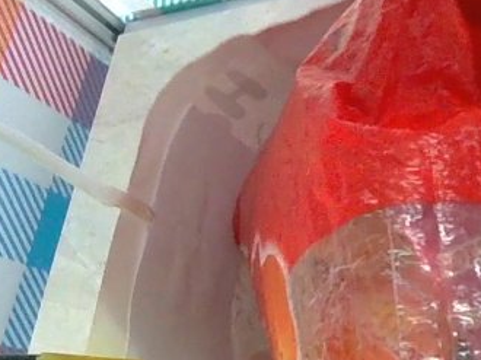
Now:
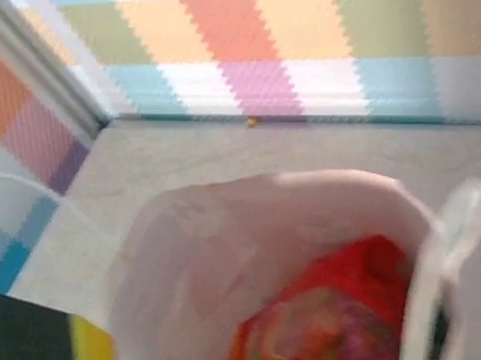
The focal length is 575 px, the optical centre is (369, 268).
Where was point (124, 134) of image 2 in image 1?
[144, 37]
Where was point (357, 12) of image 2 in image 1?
out of view
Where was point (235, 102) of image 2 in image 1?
out of view
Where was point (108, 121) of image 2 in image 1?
[123, 25]
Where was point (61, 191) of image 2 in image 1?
[90, 123]
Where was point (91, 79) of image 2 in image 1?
out of view
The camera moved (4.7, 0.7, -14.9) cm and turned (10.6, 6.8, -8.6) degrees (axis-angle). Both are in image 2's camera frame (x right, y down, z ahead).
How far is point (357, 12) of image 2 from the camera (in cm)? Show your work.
Same point in image 1: out of view, so can't triangulate
Depth by eye ~ 56.6 cm
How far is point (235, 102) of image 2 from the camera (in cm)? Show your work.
Same point in image 1: out of view, so can't triangulate
Depth by eye ~ 73.0 cm
